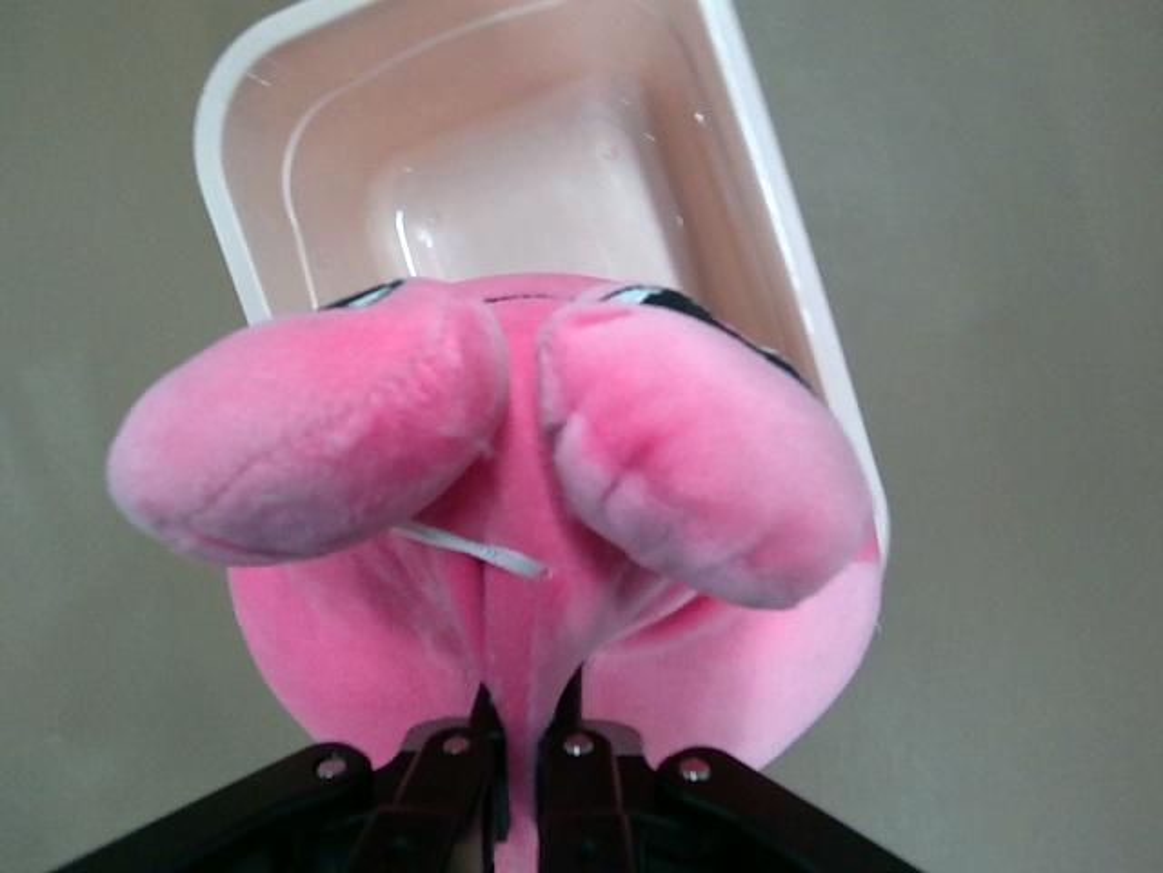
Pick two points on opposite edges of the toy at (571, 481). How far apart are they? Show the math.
Physical size ~ 13.0 cm
Edges: (293, 713), (742, 340)
Size in the image = sqrt((742 - 293)**2 + (713 - 340)**2) = 584 px
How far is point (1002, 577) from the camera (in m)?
0.433
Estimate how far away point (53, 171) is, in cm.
45.1
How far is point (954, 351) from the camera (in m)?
0.419
